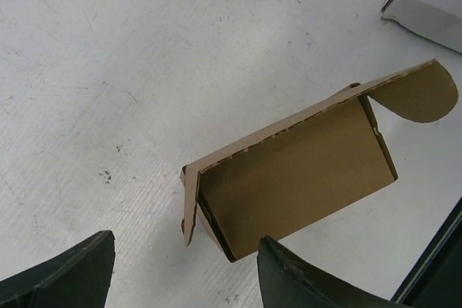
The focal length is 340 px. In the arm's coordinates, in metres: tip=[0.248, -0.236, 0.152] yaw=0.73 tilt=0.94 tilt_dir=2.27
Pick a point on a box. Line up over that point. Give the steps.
Box: at (300, 169)
Going straight down, the gripper lands at: (185, 232)
Gap right in the picture ≈ 0.064 m
Gap up in the picture ≈ 0.039 m
Picture right, in the arm's axes = (cos(yaw), sin(yaw)) = (cos(0.73), sin(0.73)) = (0.745, 0.667)
Picture up, in the arm's axes = (-sin(yaw), cos(yaw)) = (-0.667, 0.745)
Move = gap right × picture right + gap up × picture up = 0.064 × (0.745, 0.667) + 0.039 × (-0.667, 0.745) = (0.022, 0.072) m
Target = tip + move = (0.248, -0.236) + (0.022, 0.072) = (0.270, -0.164) m
Length of the move = √(0.022² + 0.072²) = 0.075 m
Lined up before the move (within 0.02 m)? 0.075 ≥ 0.02, so no
